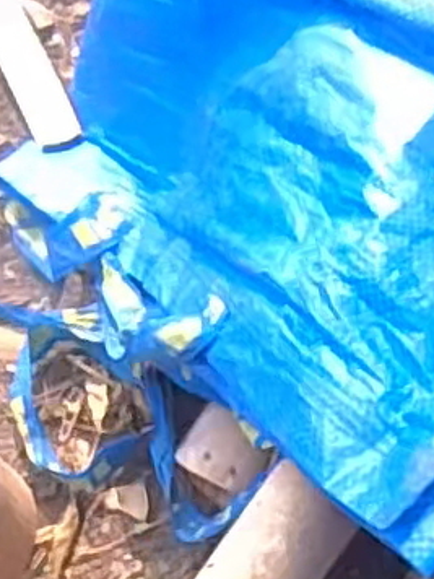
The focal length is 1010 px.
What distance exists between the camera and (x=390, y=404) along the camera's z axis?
507 mm

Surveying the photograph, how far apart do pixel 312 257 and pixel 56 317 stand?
0.256 meters

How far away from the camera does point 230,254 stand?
0.627m

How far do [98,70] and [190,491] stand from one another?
1.079 ft

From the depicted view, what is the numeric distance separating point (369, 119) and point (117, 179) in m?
0.269

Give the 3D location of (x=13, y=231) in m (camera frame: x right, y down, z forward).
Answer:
(-0.159, -0.044, 0.790)

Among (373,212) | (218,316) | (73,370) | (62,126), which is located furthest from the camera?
(62,126)

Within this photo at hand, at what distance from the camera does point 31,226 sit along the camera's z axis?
0.789 m

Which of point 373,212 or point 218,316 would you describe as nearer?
point 373,212

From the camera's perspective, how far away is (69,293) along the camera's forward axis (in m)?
0.772

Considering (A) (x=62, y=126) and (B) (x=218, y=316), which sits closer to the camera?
(B) (x=218, y=316)

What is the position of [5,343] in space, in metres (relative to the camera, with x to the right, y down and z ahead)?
(-0.159, 0.041, 0.751)

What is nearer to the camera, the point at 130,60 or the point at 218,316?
the point at 218,316

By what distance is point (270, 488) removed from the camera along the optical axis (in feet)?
1.830

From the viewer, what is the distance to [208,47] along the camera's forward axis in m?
0.713

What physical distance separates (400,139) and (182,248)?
188 millimetres

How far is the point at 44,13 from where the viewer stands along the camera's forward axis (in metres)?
0.872

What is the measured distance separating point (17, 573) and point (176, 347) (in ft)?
0.662

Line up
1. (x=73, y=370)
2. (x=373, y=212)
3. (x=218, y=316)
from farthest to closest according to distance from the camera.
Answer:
(x=73, y=370) > (x=218, y=316) > (x=373, y=212)

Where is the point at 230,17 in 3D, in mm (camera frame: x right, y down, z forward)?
(8, -177, 689)

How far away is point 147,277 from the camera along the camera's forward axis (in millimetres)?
729

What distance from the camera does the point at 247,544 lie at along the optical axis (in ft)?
1.781

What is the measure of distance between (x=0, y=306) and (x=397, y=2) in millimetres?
351
